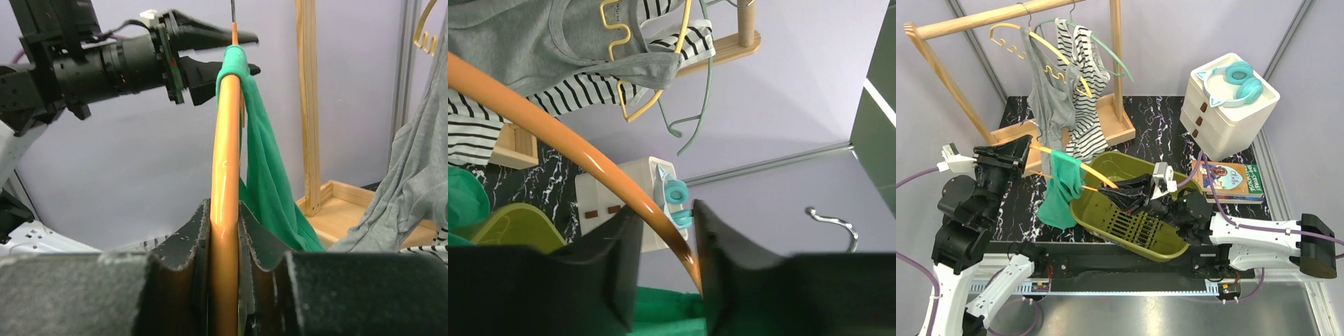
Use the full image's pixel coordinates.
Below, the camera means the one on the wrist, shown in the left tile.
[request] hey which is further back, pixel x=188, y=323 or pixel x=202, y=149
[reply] pixel x=202, y=149
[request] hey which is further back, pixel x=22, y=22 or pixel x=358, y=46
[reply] pixel x=358, y=46
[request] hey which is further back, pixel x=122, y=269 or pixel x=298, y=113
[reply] pixel x=298, y=113
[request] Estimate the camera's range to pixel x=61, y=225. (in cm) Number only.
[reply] 67.9
